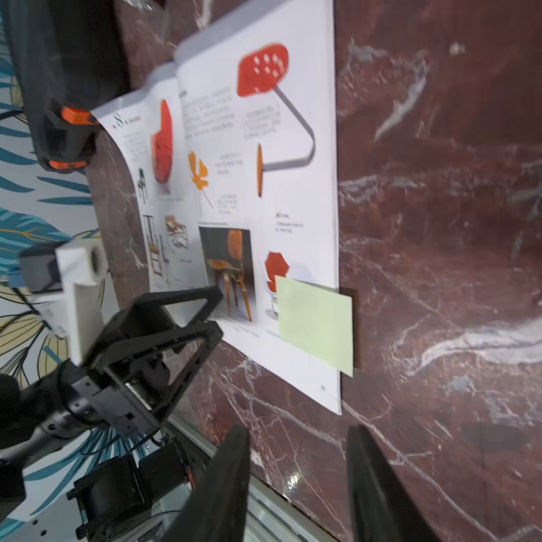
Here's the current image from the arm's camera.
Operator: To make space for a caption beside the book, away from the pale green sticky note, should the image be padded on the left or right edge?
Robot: left
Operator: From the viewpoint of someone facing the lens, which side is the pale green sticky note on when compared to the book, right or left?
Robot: left
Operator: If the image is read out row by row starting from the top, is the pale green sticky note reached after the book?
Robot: yes
